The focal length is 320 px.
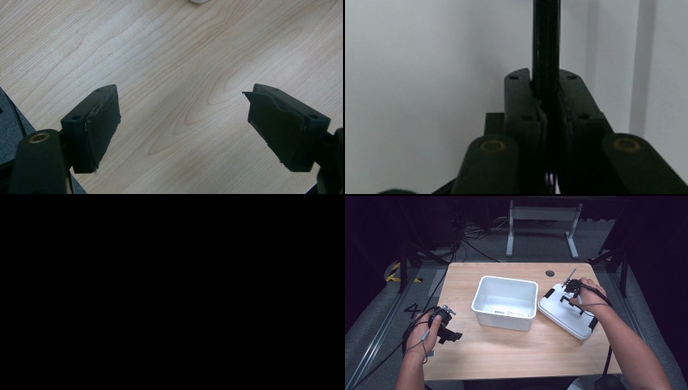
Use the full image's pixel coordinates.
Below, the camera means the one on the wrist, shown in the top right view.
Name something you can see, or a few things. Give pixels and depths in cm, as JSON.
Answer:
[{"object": "lid", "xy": [425, 44], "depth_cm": 17.0}]

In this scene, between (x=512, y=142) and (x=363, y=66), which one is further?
(x=363, y=66)

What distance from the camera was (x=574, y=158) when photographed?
0.079 metres

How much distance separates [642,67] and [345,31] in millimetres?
171

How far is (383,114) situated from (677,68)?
7.04 inches

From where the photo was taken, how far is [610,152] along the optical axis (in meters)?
0.071

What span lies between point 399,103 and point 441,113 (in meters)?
0.024

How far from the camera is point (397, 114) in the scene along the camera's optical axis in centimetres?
17.6

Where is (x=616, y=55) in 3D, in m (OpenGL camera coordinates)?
(0.060, 0.025, -0.190)

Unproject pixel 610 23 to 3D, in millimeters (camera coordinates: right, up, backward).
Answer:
(56, 44, -184)

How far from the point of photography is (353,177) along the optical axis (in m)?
0.179

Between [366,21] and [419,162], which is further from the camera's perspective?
[419,162]

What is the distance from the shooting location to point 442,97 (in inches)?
7.01

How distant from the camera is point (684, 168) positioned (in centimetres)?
21.7

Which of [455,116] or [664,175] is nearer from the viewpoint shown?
[664,175]

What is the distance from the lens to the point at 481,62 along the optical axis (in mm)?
177

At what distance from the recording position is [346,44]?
163mm

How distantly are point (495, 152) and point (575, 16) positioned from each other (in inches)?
5.07
